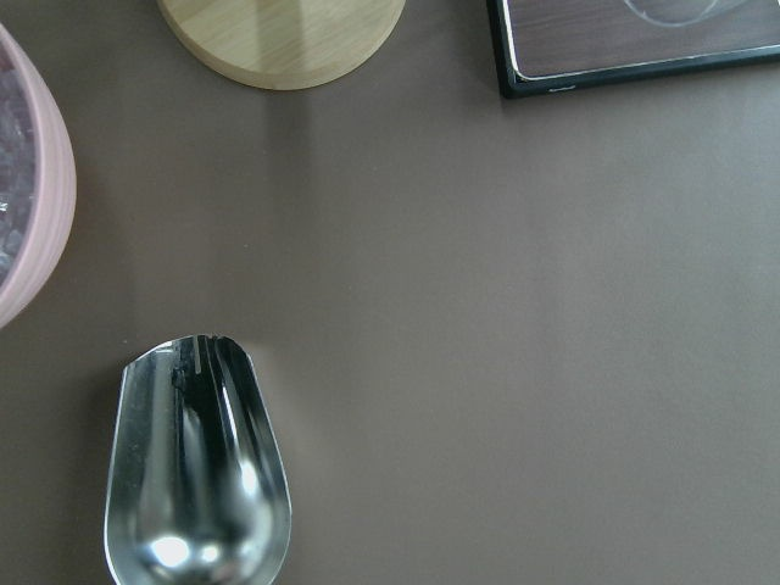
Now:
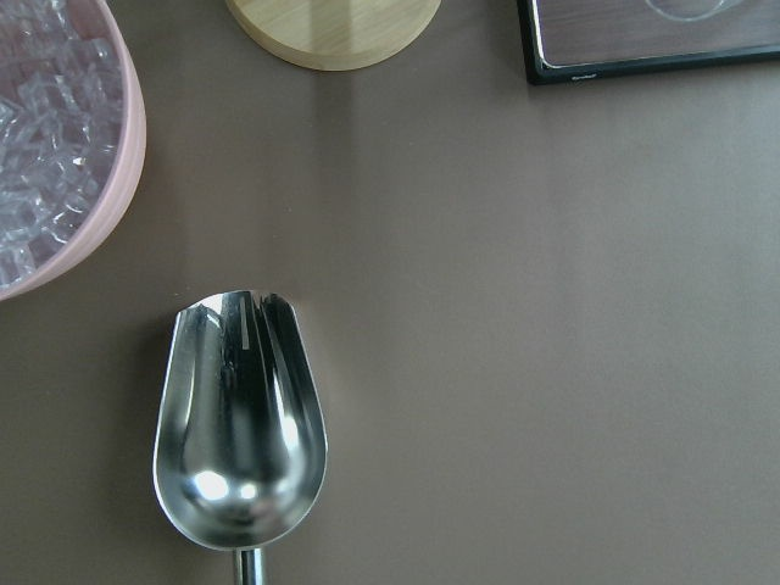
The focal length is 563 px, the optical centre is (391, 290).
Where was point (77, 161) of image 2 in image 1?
[3, 209]
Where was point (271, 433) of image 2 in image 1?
[232, 490]
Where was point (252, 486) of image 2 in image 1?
[215, 548]
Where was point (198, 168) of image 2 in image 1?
[142, 203]
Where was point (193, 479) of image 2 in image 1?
[149, 545]
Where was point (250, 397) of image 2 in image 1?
[208, 452]
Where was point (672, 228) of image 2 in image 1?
[660, 250]
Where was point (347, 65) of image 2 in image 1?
[302, 83]
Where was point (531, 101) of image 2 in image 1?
[506, 116]
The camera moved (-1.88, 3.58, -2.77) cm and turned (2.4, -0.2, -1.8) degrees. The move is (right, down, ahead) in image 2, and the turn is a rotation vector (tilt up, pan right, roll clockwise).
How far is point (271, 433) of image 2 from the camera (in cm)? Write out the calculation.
In image 1: (232, 490)
Lens distortion: small
Without the rotation = (232, 490) rotated by (-2.4, 0.2, 1.8) degrees = (225, 512)
Shift in y = 512 - 433 = 79 px
Pixels from centre = 512 - 290 = 222 px
Depth = (focal length * move down - pixels from centre * move ahead) / shift = (563 * 3.58 - 222 * (-2.77)) / 79 = (2015.54 - (-614.94)) / 79 = 2630.48 / 79 = 33.3 cm
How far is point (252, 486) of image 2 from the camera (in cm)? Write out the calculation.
In image 1: (215, 548)
Lens distortion: small
Without the rotation = (215, 548) rotated by (-2.4, 0.2, 1.8) degrees = (205, 571)
Shift in y = 571 - 486 = 85 px
Pixels from centre = 571 - 290 = 281 px
Depth = (focal length * move down - pixels from centre * move ahead) / shift = (563 * 3.58 - 281 * (-2.77)) / 85 = (2015.54 - (-778.37)) / 85 = 2793.91 / 85 = 32.9 cm
